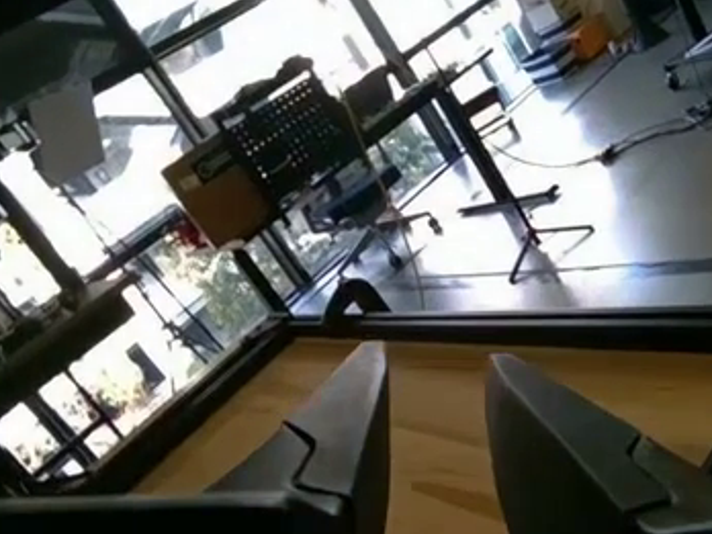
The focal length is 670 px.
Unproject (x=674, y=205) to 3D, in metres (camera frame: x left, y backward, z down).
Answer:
(-1.206, -2.445, -0.232)

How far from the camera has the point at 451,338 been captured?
56.9 cm

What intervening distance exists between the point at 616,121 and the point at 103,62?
114.79 inches

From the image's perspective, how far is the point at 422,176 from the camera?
4204 millimetres

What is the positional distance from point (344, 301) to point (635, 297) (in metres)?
1.607

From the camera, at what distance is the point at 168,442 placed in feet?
2.487

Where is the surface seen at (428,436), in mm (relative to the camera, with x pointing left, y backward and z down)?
(-52, -469, 120)

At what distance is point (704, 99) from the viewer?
10.337 feet

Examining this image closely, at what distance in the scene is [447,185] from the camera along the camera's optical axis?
418.0 cm

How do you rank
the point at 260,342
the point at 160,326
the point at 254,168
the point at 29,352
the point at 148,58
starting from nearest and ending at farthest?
the point at 260,342, the point at 29,352, the point at 254,168, the point at 160,326, the point at 148,58

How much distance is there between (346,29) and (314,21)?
0.223 metres

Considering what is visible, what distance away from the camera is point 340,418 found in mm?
78

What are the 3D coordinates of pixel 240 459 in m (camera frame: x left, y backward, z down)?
(0.106, -0.623, 0.178)

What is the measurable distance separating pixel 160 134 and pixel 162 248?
0.669 m

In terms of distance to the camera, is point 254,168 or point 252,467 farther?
point 254,168

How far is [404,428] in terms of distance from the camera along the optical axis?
1.629 ft

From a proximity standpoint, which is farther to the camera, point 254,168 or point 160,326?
point 160,326

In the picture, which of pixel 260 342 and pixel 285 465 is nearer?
pixel 285 465

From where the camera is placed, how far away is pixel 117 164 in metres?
3.636

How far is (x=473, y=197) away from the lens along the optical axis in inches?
152.94

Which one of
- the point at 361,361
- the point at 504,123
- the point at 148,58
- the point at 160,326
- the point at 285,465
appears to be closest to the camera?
the point at 285,465

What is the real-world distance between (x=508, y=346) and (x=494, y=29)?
183.33 inches

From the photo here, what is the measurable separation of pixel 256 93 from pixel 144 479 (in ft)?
6.534
